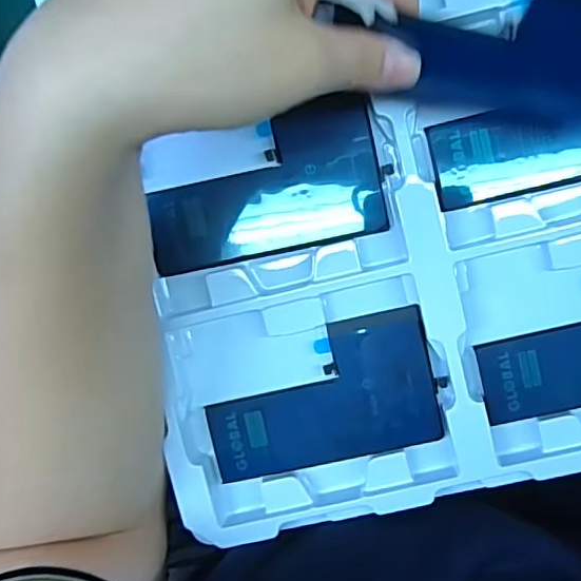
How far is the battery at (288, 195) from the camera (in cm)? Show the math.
Edges: (149, 209), (378, 161)
Physical span ≈ 10.7 cm
Span in pixels = √((378 − 149)² + (209 − 161)²) = 234 px
Focal length ≈ 600 px
Distance from the camera = focal length × physical span / span in pixels = 600 × 10.7 / 234 = 27.4 cm
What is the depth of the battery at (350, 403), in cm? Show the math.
Edges: (206, 423), (431, 372)
Physical span ≈ 10.9 cm
Span in pixels = √((431 − 206)² + (423 − 372)²) = 231 px
Distance from the camera = focal length × physical span / span in pixels = 600 × 10.9 / 231 = 28.3 cm
